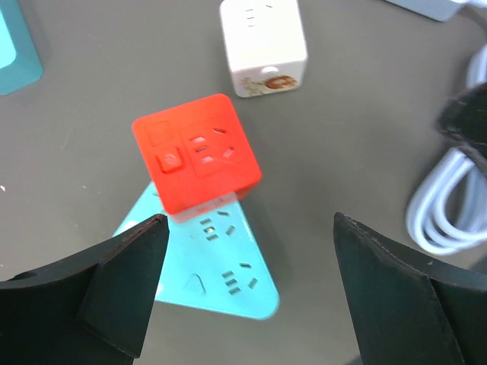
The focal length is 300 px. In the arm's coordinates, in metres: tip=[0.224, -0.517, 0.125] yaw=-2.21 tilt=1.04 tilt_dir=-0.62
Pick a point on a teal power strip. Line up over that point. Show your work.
Teal power strip: at (215, 270)
Going straight down, the gripper lands at: (255, 225)
Error right in the image ≈ -0.028 m
Error up in the image ≈ -0.032 m
Image right, in the arm's axes = (cos(yaw), sin(yaw)) = (cos(-2.21), sin(-2.21)) = (-0.597, -0.803)
Image up, in the arm's axes = (-sin(yaw), cos(yaw)) = (0.803, -0.597)
Move = error right × image right + error up × image up = -0.028 × (-0.597, -0.803) + (-0.032) × (0.803, -0.597) = (-0.009, 0.042) m
Goal = tip + move = (0.224, -0.517) + (-0.009, 0.042) = (0.215, -0.475) m
Distance to move = √((-0.009)² + 0.042²) = 0.043 m
Already lined up (within 0.02 m)? 0.043 ≥ 0.02, so no
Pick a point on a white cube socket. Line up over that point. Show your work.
White cube socket: at (262, 30)
Going straight down, the gripper lands at: (255, 225)
Error right in the image ≈ 0.009 m
Error up in the image ≈ 0.137 m
Image right, in the arm's axes = (cos(yaw), sin(yaw)) = (cos(-2.21), sin(-2.21)) = (-0.597, -0.803)
Image up, in the arm's axes = (-sin(yaw), cos(yaw)) = (0.803, -0.597)
Move = error right × image right + error up × image up = 0.009 × (-0.597, -0.803) + 0.137 × (0.803, -0.597) = (0.105, -0.089) m
Goal = tip + move = (0.224, -0.517) + (0.105, -0.089) = (0.329, -0.606) m
Distance to move = √(0.105² + (-0.089)²) = 0.138 m
Already lined up (within 0.02 m)? 0.138 ≥ 0.02, so no
